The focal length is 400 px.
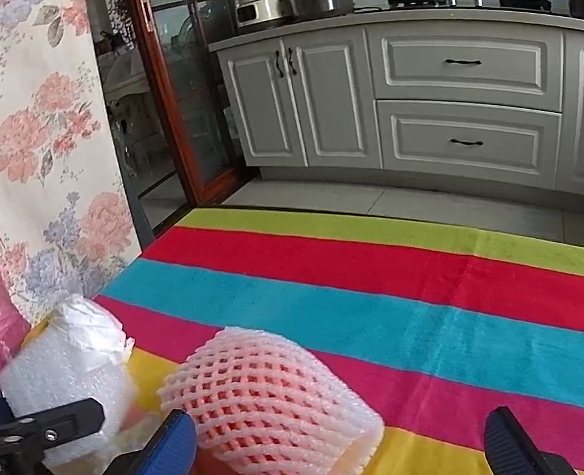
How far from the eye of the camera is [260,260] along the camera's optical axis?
1.262ft

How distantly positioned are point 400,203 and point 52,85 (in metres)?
1.414

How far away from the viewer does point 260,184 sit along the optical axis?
217.4 centimetres

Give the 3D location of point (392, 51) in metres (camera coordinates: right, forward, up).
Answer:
(0.363, 1.420, 0.737)

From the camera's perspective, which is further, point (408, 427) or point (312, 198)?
point (312, 198)

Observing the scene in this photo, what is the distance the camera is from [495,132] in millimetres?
1366

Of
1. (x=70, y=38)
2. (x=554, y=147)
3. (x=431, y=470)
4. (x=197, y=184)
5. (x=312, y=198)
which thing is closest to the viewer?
(x=431, y=470)

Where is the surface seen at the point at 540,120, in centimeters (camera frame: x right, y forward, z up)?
(88.3, 123.9, 47.3)

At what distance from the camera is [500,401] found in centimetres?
19.9

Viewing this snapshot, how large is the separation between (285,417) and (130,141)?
2.910 meters

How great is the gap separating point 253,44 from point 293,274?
1.648 metres

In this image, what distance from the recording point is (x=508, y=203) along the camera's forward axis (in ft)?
4.932

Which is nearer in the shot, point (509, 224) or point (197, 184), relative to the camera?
point (509, 224)

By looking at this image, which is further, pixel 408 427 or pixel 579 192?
pixel 579 192

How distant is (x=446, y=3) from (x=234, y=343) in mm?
1577

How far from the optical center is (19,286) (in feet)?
1.698

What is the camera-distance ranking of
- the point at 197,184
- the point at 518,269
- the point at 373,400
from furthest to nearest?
the point at 197,184
the point at 518,269
the point at 373,400

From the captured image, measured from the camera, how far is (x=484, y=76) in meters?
1.278

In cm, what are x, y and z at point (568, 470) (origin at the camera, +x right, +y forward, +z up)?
(6.2, 6.3, -5.0)

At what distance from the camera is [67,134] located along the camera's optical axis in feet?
1.925

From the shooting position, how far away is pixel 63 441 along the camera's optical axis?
0.157m

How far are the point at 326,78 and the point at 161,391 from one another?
1629 mm

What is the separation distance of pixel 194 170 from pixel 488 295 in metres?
1.923
